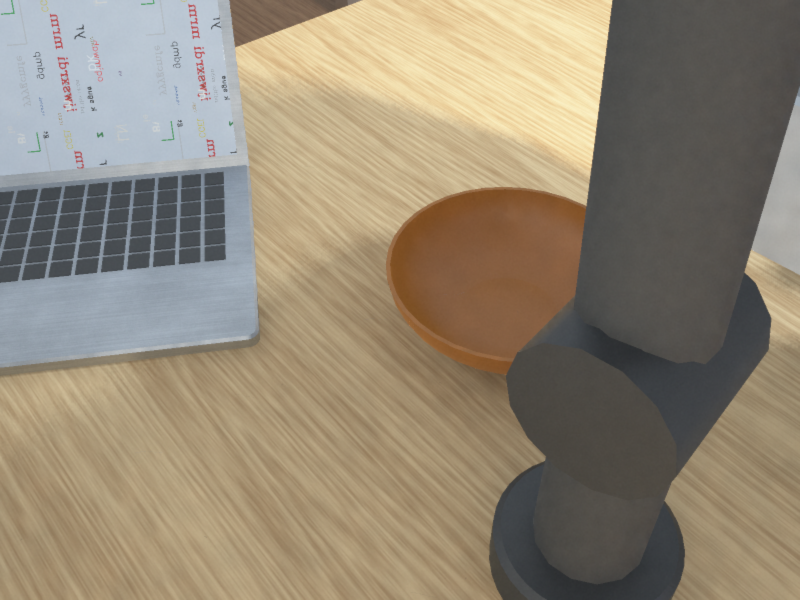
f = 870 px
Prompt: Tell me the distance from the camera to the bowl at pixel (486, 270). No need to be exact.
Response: ~660 millimetres

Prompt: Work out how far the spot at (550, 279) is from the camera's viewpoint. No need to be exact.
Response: ~652 millimetres

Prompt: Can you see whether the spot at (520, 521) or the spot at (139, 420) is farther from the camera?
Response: The spot at (139, 420)

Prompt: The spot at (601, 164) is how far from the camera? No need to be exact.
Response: ~295 millimetres

